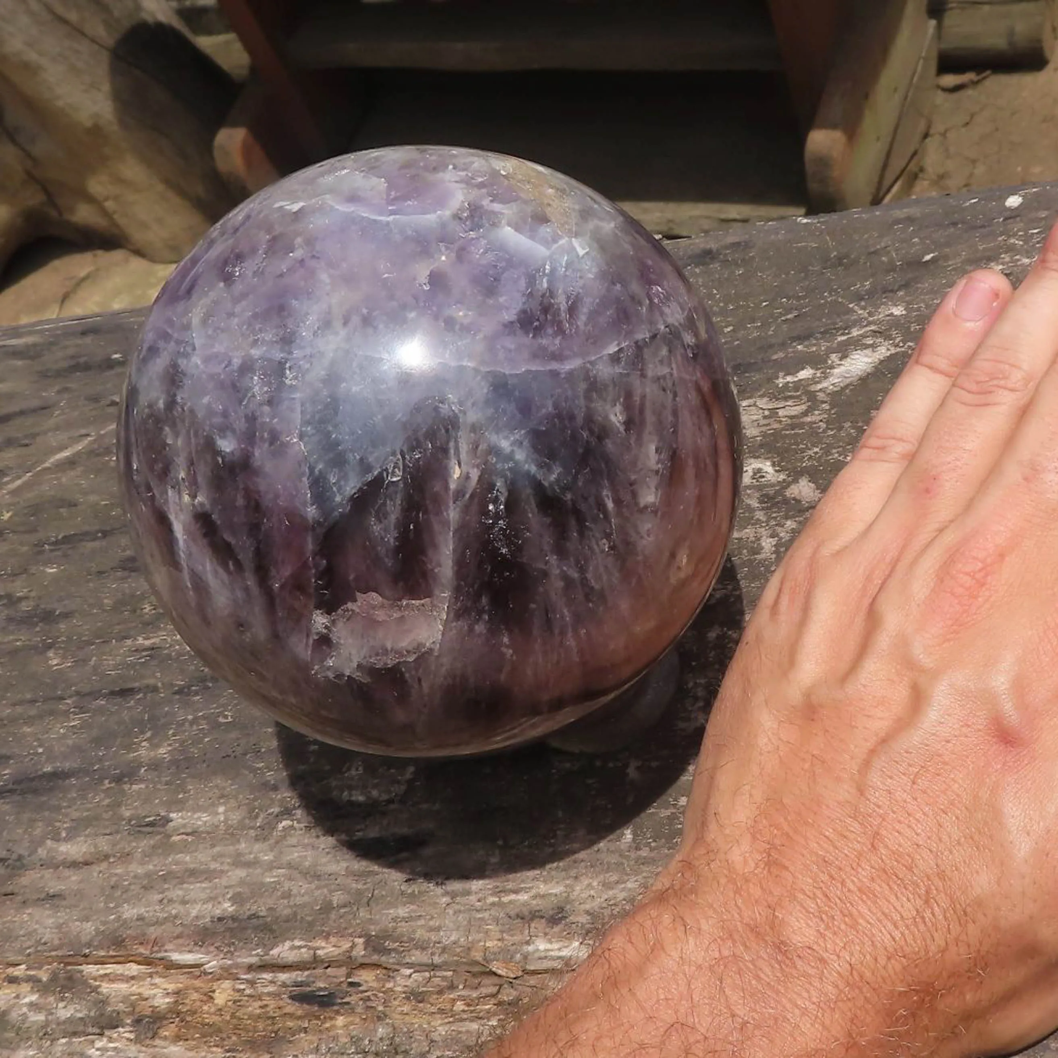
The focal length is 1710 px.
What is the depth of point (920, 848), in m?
0.362
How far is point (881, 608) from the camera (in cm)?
39.3
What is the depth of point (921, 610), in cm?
38.6
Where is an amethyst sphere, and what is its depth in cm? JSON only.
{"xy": [428, 452], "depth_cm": 35.0}
